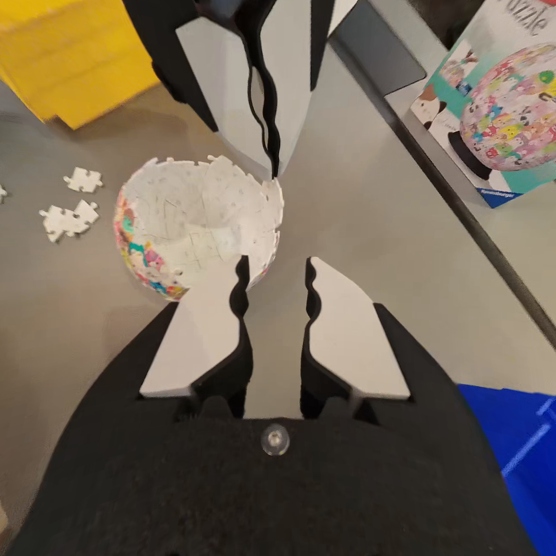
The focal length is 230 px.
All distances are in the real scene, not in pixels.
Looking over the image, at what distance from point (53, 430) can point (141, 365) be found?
261mm

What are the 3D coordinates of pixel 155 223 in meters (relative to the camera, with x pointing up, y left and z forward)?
(0.042, 0.095, 0.181)

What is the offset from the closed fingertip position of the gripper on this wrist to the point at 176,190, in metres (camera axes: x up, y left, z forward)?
(0.063, 0.085, 0.053)

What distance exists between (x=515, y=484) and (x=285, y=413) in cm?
26.9

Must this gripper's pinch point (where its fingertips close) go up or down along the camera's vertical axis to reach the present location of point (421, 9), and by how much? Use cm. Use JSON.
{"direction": "up", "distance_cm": 160.7}

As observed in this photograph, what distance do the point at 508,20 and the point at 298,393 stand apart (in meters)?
0.429

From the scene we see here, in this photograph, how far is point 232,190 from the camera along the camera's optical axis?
21.4 centimetres

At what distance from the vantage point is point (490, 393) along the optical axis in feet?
0.759

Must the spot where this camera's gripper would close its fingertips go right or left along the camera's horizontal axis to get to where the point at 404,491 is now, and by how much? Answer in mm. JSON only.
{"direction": "right", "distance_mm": 23}

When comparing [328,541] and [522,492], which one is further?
[522,492]

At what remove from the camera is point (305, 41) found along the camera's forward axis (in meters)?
0.115

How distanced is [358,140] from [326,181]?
8.4 cm

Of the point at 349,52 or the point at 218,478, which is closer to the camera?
the point at 218,478

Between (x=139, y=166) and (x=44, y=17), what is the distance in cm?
12.5

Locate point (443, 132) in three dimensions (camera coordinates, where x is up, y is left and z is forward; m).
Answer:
(0.205, -0.234, 0.329)

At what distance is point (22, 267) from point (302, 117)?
316 millimetres

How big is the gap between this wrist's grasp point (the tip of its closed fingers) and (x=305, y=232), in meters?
0.160

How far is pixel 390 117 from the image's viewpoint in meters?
0.343

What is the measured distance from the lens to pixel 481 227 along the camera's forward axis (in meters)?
0.321

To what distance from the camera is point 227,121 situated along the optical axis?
0.126 meters

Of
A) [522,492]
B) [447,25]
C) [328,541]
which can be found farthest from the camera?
[447,25]

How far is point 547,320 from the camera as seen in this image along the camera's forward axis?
0.994 ft

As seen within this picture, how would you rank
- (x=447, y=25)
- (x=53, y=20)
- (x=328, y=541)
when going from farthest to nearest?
(x=447, y=25)
(x=53, y=20)
(x=328, y=541)

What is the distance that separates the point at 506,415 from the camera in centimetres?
19.8

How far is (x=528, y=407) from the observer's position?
7.52 inches

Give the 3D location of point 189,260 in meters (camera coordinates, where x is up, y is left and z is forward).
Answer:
(0.016, 0.083, 0.220)

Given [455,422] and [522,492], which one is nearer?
[455,422]
